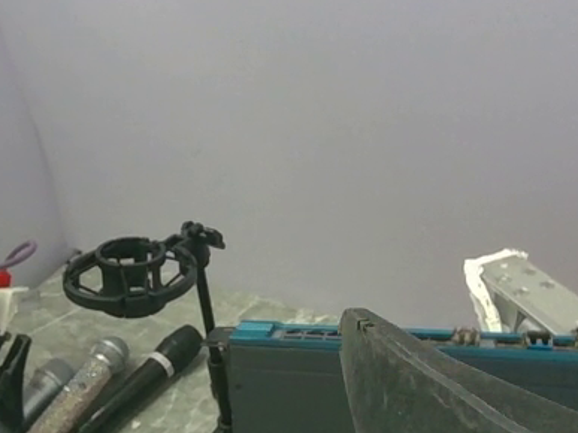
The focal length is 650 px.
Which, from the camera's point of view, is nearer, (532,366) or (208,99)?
(532,366)

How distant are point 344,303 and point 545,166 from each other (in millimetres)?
312

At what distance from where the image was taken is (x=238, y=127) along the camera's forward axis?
81.9cm

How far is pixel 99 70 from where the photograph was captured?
2.881 feet

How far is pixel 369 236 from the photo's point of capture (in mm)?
810

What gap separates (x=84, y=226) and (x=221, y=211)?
11.92 inches

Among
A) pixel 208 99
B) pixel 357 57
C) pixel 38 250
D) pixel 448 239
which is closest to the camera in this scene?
pixel 357 57

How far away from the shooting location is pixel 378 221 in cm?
79.3

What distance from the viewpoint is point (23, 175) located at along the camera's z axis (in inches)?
38.97

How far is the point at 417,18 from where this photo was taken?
659 millimetres

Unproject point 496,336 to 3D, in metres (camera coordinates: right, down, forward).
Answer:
(0.127, 0.076, 0.432)

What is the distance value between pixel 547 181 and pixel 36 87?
27.83 inches

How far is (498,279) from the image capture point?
0.51 m

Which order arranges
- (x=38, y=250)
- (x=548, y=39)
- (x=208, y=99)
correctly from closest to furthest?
(x=548, y=39) → (x=208, y=99) → (x=38, y=250)

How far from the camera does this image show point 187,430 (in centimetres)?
73.8

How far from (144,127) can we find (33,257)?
330 millimetres

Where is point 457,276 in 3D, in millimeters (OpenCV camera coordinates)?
(186, 69, 779)

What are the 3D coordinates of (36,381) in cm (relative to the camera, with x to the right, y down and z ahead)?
(-31.3, 20.6, 76.0)

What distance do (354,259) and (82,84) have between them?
0.45m

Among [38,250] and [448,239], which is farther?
[38,250]

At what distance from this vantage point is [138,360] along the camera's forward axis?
0.84 meters

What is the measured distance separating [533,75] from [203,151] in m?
0.40

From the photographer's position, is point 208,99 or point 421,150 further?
point 208,99
